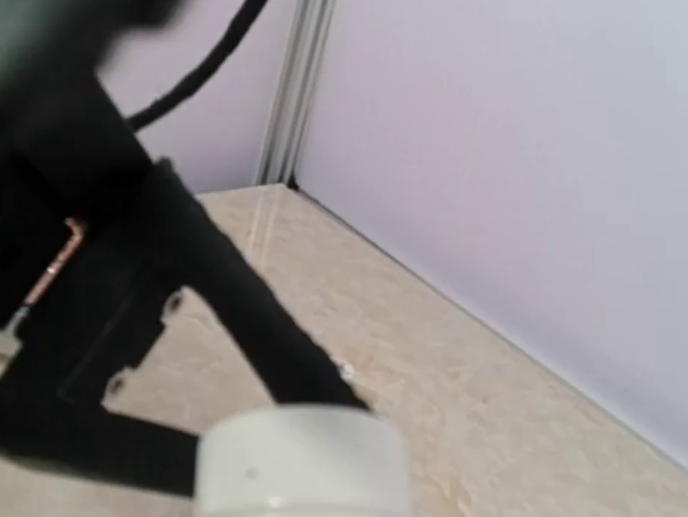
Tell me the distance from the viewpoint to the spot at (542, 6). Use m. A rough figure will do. The depth is 0.67 m.
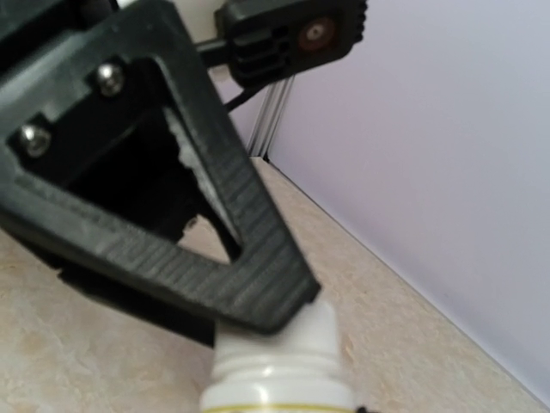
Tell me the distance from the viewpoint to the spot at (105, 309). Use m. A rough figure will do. The depth is 0.44 m.
